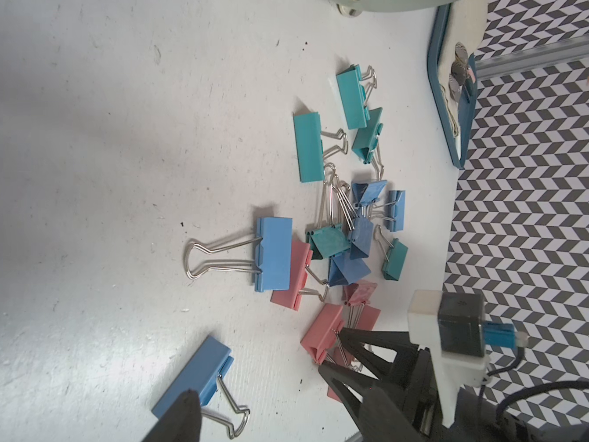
Trimming the image upward from its lower edge, which of the pink clip at pixel (319, 338) or the blue clip at pixel (272, 253) is the last to be trimmed off?
the blue clip
If y grows downward from the top of the photo, does the pink clip at pixel (319, 338) have a smaller y than the blue clip at pixel (272, 253)?
no
